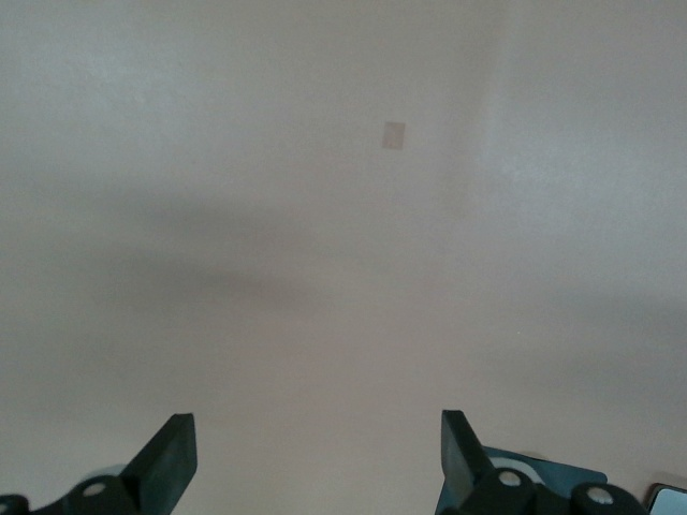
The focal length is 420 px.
Prompt: The spot at pixel <405, 366> is how far from the camera? Give it in inches.
Response: 21 in.

Prompt: Tell me if the spot at pixel <214, 149> is nearer to the camera than 30 in. Return a boolean.
Response: True

Prompt: I want the one farther from the camera, the spot at pixel <443, 127> or the spot at pixel <58, 386>.
Response: The spot at pixel <58, 386>.

Prompt: Work out how far the spot at pixel <91, 266> is from the camera's viewpoint. Give it in inches.
Response: 20 in.

Prompt: Please tell me the depth of the spot at pixel <534, 78> as seen from the camera. Give it in inches.
Response: 18 in.

Prompt: Camera distance of the spot at pixel <311, 136>? Give it in inches.
Response: 19 in.

